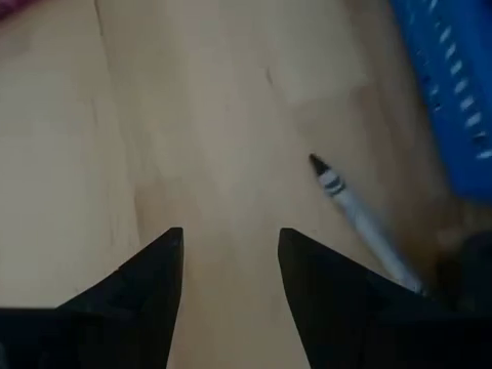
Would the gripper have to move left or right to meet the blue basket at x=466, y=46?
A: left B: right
B
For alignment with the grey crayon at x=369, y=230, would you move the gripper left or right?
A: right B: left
A
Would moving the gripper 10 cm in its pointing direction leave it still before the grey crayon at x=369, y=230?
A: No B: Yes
A
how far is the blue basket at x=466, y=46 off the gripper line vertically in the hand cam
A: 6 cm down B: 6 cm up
B
